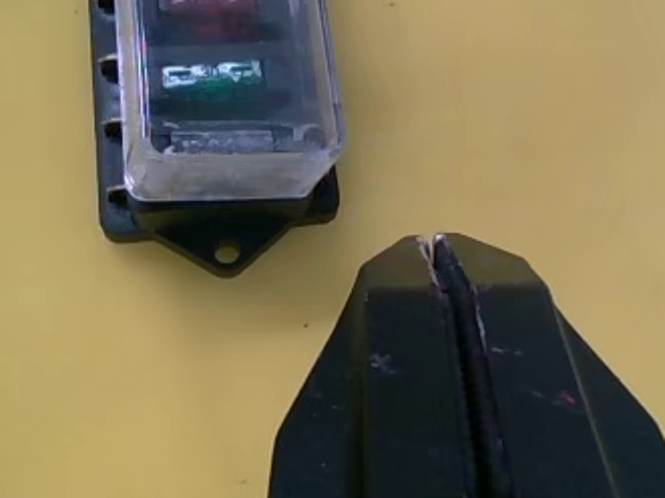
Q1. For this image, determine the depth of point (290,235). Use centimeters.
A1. 18.1 centimeters.

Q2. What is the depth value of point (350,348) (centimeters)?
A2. 7.4 centimeters.

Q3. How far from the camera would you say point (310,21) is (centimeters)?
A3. 16.2 centimeters.

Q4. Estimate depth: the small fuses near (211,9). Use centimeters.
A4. 15.9 centimeters.

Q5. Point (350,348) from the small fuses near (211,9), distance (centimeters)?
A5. 10.7 centimeters.

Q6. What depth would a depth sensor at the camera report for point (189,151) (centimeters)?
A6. 14.8 centimeters.

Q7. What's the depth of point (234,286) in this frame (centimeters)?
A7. 17.8 centimeters.

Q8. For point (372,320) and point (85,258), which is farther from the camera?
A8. Point (85,258).

